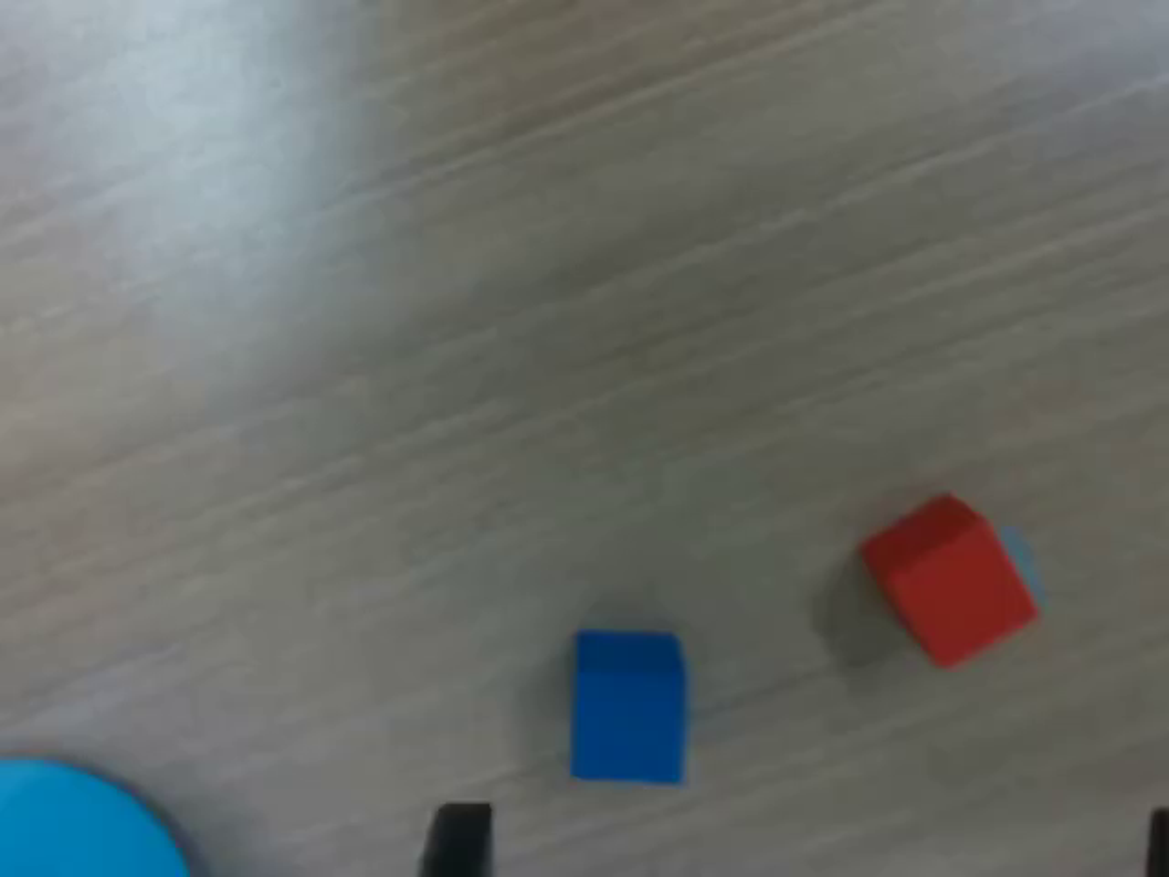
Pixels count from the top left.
After rotating this photo by 360 degrees, is the red cube at column 948, row 578 to the left or right of the blue cube at column 625, row 706?
right
Which way, left or right, would the blue cube at column 625, row 706 travel in the picture if someone kicked it straight away from the red cube at column 948, row 578?
left
